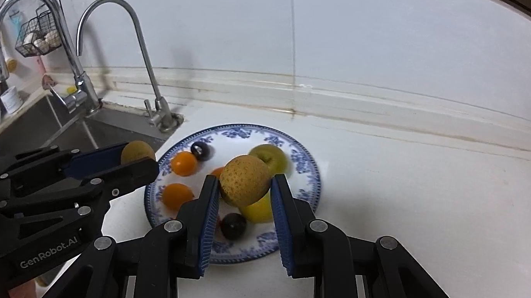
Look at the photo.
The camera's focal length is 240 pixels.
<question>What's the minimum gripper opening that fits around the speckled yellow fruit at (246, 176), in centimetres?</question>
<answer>2.7 centimetres wide.</answer>
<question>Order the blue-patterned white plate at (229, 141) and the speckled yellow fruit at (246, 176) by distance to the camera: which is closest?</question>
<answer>Closer: the speckled yellow fruit</answer>
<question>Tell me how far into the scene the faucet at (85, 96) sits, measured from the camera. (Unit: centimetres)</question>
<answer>Its depth is about 50.4 centimetres.</answer>
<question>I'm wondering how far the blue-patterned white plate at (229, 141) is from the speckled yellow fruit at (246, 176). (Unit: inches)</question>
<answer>Approximately 9.6 inches.</answer>
